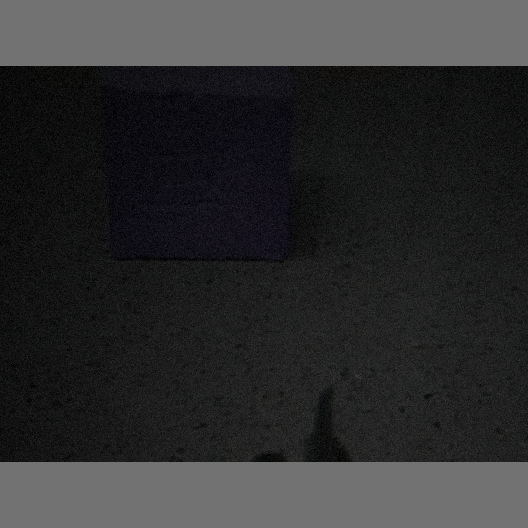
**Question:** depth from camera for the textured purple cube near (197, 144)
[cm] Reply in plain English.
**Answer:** Close to 24.7 centimeters.

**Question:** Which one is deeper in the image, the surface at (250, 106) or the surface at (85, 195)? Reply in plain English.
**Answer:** It's the surface at (85, 195).

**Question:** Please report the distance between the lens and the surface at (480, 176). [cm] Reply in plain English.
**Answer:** About 33.3 centimeters.

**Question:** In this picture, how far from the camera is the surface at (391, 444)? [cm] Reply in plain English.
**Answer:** I'd say 19.8 centimeters.

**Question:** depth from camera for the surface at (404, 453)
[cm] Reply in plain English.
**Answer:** About 19.6 centimeters from the camera.

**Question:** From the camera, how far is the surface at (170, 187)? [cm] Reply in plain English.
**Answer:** It's about 25.5 centimeters away.

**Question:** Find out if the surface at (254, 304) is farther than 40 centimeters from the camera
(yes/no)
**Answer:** No

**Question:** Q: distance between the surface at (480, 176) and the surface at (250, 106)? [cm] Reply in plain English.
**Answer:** It comes to 13.2 centimeters.

